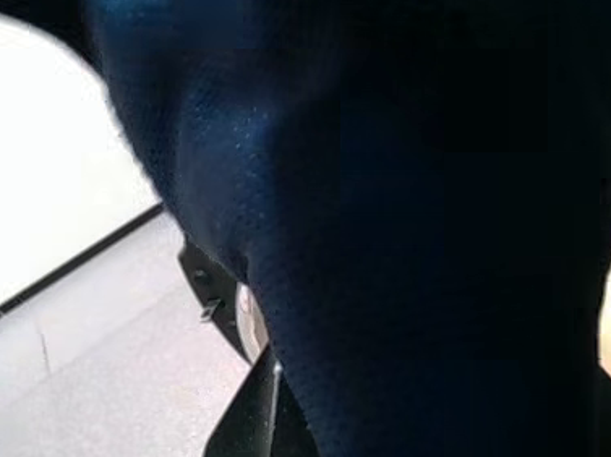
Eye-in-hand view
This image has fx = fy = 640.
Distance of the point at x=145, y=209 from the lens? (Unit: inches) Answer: 75.6 inches, roughly.
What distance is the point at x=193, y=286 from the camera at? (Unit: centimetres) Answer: It's roughly 50.1 centimetres from the lens.
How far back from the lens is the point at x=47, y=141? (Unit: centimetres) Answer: Maybe 172.7 centimetres.
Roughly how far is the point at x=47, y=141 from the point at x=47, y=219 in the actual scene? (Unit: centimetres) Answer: That's roughly 22.3 centimetres.
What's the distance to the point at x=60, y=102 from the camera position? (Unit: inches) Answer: Somewhere near 67.1 inches.
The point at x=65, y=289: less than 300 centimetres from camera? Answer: yes
